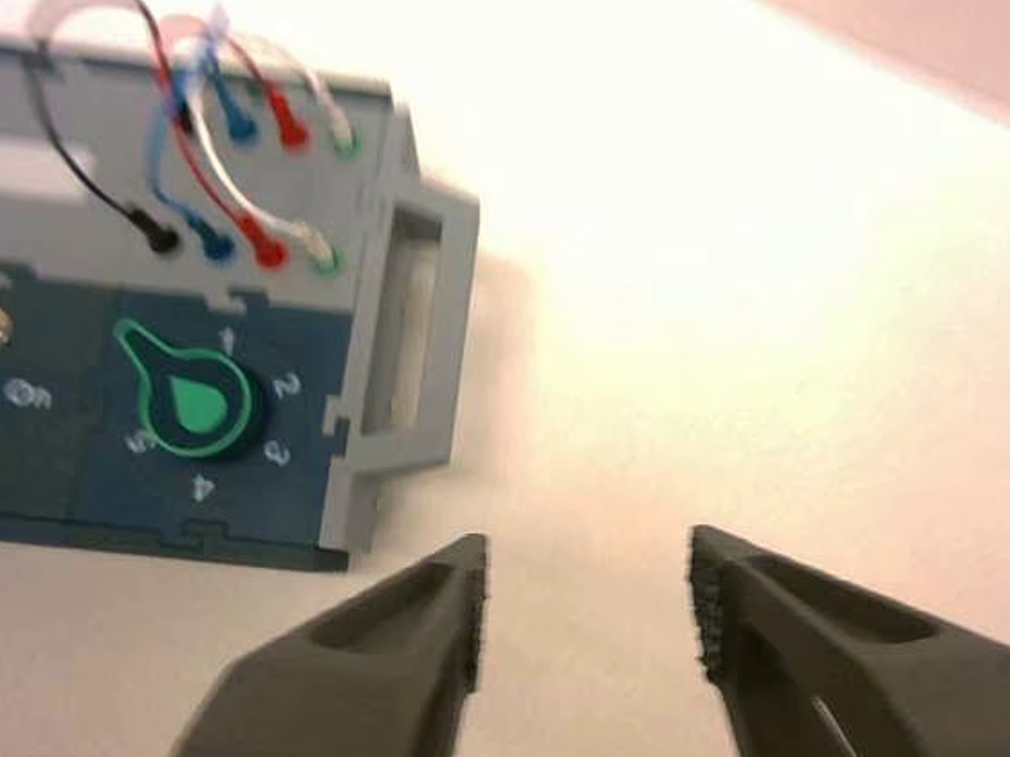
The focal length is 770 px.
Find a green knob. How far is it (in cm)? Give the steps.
Pixel: (197, 392)
Edges: (162, 445), (197, 349)
Span in the image = √((197 − 162)² + (445 − 349)²) = 102 px
Real span ≈ 4.0 cm
Depth = focal length × real span / span in the image = 770 × 4.0 / 102 = 30.2 cm
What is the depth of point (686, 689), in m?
0.390
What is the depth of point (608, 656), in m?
0.391
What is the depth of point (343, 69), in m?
0.453
